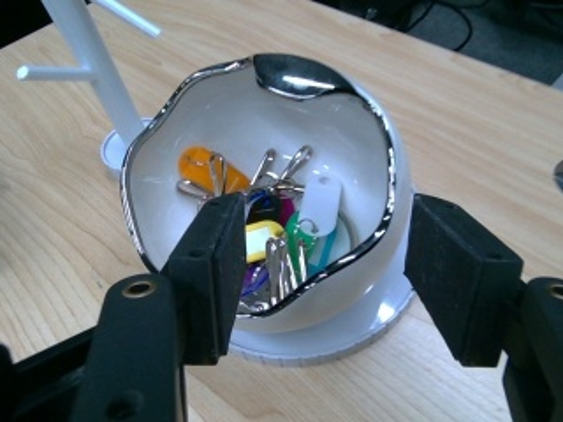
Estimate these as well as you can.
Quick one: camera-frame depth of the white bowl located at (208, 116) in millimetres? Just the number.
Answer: 221
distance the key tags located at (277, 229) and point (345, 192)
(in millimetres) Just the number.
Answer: 52
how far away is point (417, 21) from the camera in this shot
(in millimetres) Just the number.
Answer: 1528
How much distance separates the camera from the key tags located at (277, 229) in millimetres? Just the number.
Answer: 203
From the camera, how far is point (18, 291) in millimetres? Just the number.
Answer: 254
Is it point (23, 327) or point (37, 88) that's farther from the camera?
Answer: point (37, 88)
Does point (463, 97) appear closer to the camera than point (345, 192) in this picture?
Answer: No.
